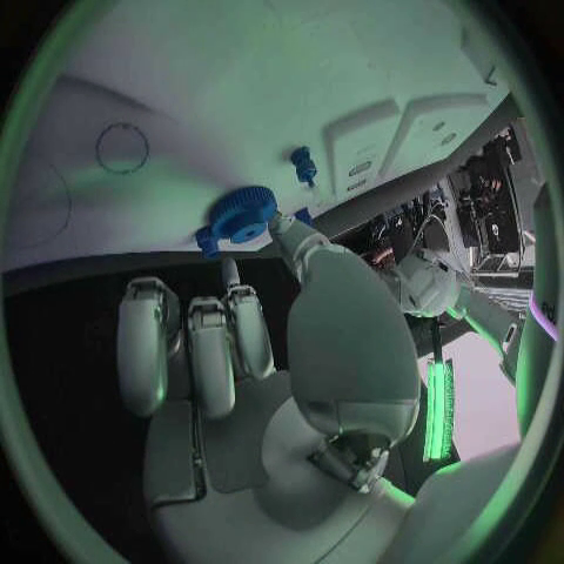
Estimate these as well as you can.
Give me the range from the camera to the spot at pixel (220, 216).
I'd say 11 cm.
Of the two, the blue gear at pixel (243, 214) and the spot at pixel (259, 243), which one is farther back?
The spot at pixel (259, 243) is further away.
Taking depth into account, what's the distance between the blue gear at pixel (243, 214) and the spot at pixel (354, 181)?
That's roughly 13 cm.
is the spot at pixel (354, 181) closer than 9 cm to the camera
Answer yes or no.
No.
